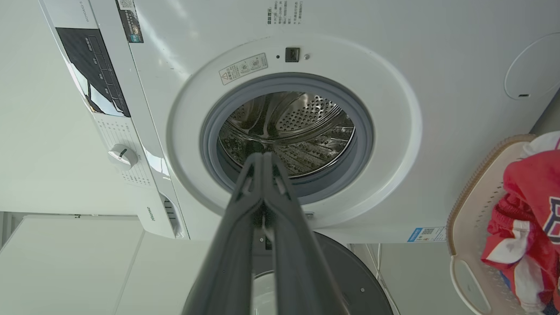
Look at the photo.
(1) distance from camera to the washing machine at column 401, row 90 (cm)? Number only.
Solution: 45.5
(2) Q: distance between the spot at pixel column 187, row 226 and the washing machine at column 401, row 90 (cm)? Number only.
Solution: 56.3
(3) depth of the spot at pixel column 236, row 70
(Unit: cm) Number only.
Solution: 42.0
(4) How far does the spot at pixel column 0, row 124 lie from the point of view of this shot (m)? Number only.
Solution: 1.084
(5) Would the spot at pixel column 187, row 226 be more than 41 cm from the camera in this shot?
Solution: yes
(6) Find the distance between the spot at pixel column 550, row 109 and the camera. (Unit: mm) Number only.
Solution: 496
